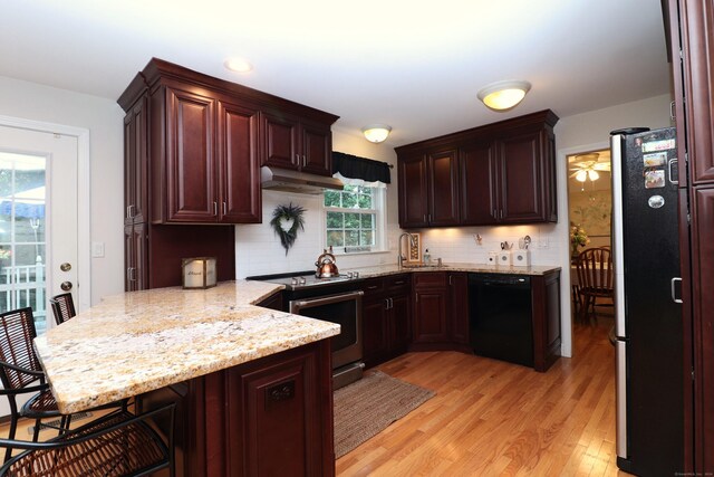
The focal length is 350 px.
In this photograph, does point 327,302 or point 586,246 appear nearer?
point 327,302

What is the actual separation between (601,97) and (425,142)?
1.81 meters

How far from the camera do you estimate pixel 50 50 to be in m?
2.13

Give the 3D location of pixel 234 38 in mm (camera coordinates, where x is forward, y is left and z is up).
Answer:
(2062, 723, 1182)

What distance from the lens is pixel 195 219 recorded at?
249cm

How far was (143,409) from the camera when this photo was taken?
1547 millimetres

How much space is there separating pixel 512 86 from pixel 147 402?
3.05 m

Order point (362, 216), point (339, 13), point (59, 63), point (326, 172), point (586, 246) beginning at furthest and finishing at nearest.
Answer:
point (586, 246), point (362, 216), point (326, 172), point (59, 63), point (339, 13)

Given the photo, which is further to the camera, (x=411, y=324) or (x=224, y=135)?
(x=411, y=324)

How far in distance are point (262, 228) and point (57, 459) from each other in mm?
2358

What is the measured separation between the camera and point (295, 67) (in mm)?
2426

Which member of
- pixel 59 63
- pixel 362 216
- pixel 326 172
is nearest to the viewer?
pixel 59 63

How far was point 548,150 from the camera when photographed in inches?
139

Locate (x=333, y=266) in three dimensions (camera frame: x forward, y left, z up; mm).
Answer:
(3275, 226, -262)

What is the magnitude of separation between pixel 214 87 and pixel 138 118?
62 centimetres

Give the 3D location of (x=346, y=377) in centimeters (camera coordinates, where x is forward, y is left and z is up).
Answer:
(303, 9, -120)

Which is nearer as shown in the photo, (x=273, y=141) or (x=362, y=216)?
(x=273, y=141)

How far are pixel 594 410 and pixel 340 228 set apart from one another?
9.18 feet

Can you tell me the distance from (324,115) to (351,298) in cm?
172

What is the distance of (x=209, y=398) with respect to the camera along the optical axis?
1.06 metres

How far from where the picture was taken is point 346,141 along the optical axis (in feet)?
13.2

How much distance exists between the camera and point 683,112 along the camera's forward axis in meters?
1.11

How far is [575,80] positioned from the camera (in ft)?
8.98
